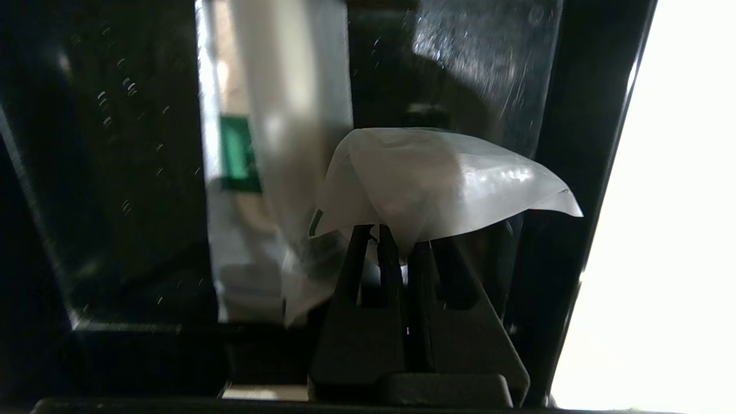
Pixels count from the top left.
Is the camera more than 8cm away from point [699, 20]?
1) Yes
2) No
1

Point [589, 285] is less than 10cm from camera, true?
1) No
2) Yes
1

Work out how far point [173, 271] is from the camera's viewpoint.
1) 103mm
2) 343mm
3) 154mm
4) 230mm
3

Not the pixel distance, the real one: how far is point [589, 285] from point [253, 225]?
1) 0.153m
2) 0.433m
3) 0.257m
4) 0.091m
1

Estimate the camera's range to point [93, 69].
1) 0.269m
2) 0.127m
2

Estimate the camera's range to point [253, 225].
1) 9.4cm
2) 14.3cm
2

